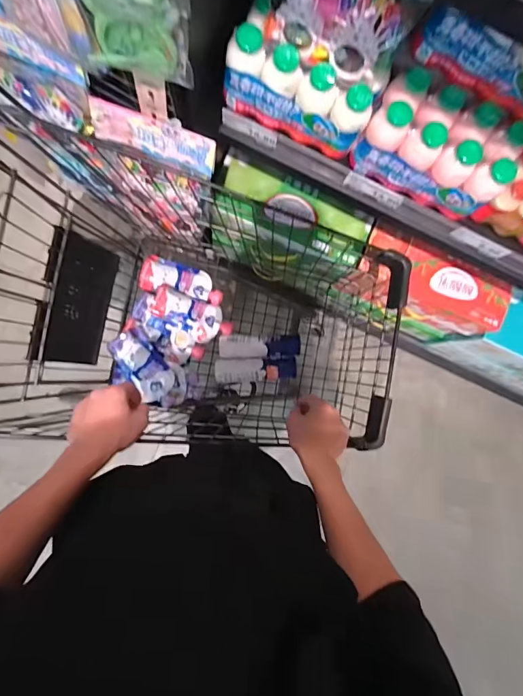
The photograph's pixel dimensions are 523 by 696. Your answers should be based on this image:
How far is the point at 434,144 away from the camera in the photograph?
1.689 ft

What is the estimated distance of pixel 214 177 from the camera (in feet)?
2.78

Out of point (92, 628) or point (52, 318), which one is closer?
point (92, 628)

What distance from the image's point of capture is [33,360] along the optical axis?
622mm

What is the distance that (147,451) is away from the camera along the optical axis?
511 millimetres

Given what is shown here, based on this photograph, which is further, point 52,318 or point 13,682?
point 52,318

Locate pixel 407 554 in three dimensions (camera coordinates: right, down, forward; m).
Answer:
(0.522, 0.740, 1.403)

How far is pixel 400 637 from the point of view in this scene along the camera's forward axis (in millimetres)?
361

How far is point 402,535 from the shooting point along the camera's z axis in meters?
1.43

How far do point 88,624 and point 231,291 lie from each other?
0.98 meters

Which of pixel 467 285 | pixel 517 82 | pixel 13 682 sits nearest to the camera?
pixel 13 682

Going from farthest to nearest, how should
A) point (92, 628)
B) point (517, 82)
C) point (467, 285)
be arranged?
point (467, 285), point (517, 82), point (92, 628)

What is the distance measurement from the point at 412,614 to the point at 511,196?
1.827 feet

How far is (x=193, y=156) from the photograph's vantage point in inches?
22.33

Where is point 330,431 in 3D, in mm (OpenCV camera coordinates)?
(95, 115, 539)

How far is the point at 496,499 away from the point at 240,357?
3.185 ft

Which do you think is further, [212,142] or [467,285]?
[467,285]

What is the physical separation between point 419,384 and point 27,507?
4.088 feet

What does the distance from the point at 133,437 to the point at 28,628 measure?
0.696 feet

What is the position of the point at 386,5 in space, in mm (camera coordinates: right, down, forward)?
(136, -374, 426)

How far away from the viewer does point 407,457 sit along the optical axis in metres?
1.41

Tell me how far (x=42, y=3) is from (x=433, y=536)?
5.341 feet

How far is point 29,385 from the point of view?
2.031ft
